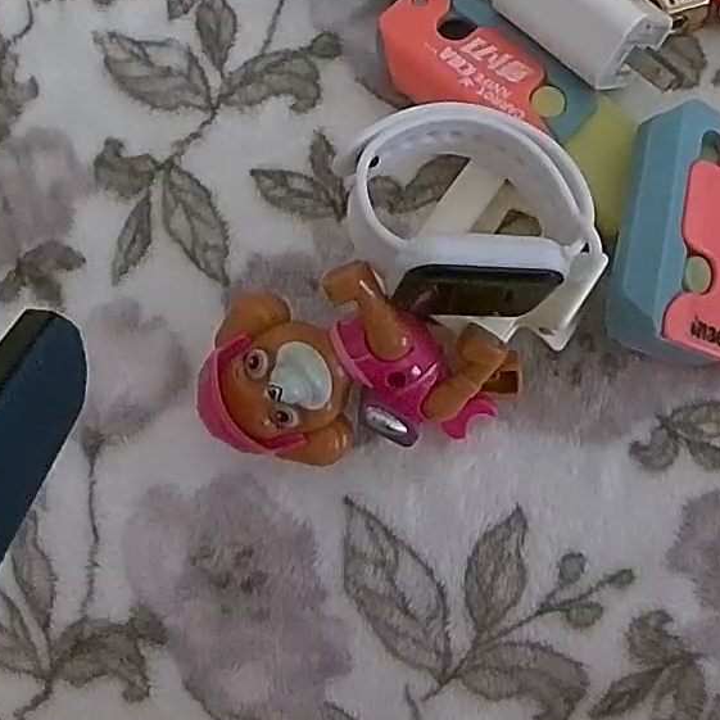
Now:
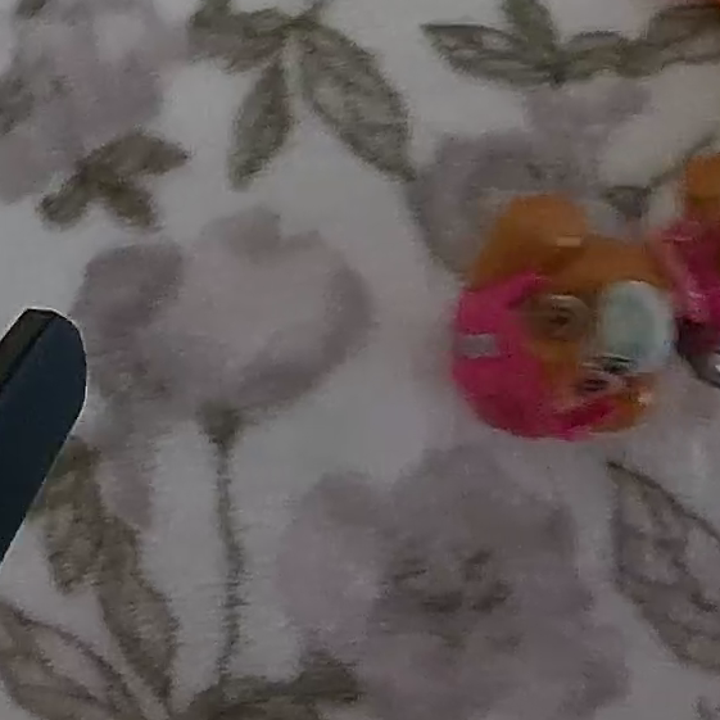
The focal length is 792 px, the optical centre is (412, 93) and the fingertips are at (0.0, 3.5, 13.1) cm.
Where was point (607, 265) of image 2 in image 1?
[289, 334]
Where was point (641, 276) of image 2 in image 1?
[306, 341]
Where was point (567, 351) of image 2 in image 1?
[258, 391]
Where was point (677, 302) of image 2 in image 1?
[340, 364]
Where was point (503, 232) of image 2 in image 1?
[235, 313]
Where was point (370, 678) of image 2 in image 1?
[173, 628]
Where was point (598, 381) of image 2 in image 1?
[281, 418]
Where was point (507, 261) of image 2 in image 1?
[235, 330]
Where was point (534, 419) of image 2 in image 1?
[251, 445]
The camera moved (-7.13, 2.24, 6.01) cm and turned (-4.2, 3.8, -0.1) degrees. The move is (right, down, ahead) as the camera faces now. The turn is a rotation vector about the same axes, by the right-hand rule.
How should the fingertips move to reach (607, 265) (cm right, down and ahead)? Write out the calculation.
Same point in image 1: (289, 334)
Lens distortion: small
With the camera's turn undone = (289, 334) rotated by (4.2, -3.8, 0.1) degrees = (237, 274)
Shift in x = 237 - 607 = -370 px
Pixels from centre = 237 - 412 = -175 px
Depth = (focal length × move right - pixels from centre × move ahead) / shift = (792 × (-7.13) - (-175) × 6.01) / (-370) = (-5646.96 - (-1051.75)) / (-370) = -4595.21 / (-370) = 12.4 cm
Right of the camera ≈ 3.2 cm
Down from the camera ≈ 2.8 cm
Offset = (right, down, depth) - fingertips = (3.2, 2.8, 12.4) - (0.0, 3.5, 13.1) = (3.2, -0.7, -0.7) cm
Between the fingers? maybe
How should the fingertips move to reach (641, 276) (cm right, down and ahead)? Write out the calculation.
Same point in image 1: (306, 341)
Lens distortion: small
With the camera's turn undone = (306, 341) rotated by (4.2, -3.8, 0.1) degrees = (254, 281)
Shift in x = 254 - 641 = -387 px
Pixels from centre = 254 - 412 = -158 px
Depth = (focal length × move right - pixels from centre × move ahead) / shift = (792 × (-7.13) - (-158) × 6.01) / (-387) = (-5646.96 - (-949.58)) / (-387) = -4697.38 / (-387) = 12.1 cm
Right of the camera ≈ 3.7 cm
Down from the camera ≈ 2.9 cm
Offset = (right, down, depth) - fingertips = (3.7, 2.9, 12.1) - (0.0, 3.5, 13.1) = (3.7, -0.6, -1.0) cm
Between the fingers? maybe
